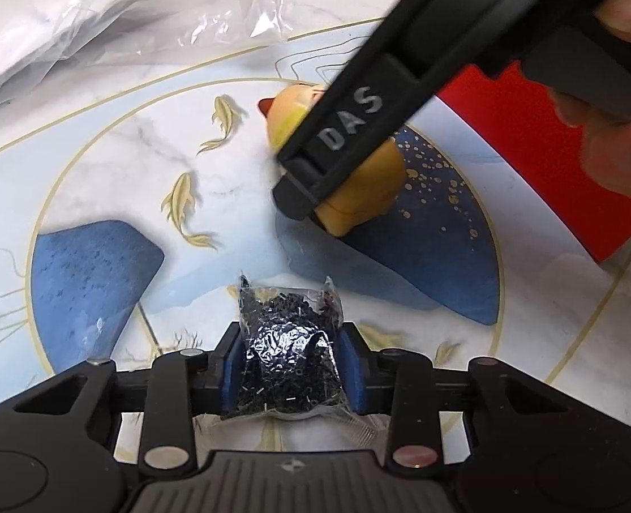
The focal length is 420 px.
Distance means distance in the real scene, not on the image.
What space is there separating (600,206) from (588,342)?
0.259 feet

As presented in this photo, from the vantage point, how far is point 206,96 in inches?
9.81

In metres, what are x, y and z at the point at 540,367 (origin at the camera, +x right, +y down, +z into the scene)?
(0.112, 0.056, 0.185)

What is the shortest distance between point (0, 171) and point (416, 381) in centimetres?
24.8

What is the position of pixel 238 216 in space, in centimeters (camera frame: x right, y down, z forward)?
(-3.8, -2.0, 20.6)

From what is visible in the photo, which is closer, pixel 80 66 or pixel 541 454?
pixel 541 454

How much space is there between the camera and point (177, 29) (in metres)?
0.256

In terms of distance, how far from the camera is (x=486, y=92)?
24.5 cm

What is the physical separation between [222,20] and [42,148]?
0.141m

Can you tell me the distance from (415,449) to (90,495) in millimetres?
51

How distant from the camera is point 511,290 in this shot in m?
0.205

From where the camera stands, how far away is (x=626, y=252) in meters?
0.234

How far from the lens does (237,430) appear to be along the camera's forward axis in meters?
0.154

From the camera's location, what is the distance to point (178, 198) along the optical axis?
0.206m

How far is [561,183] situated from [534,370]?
11.7 cm

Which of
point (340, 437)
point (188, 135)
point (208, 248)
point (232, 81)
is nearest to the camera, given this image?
point (340, 437)

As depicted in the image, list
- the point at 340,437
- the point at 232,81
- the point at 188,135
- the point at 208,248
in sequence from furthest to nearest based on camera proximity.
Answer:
the point at 232,81, the point at 188,135, the point at 208,248, the point at 340,437

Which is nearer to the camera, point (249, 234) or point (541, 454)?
point (541, 454)

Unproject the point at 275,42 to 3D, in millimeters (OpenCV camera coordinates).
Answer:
(-28, -161, 289)

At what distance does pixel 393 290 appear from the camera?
0.196 metres

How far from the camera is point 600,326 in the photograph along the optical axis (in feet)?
0.660

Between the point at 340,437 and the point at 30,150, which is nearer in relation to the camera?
the point at 340,437
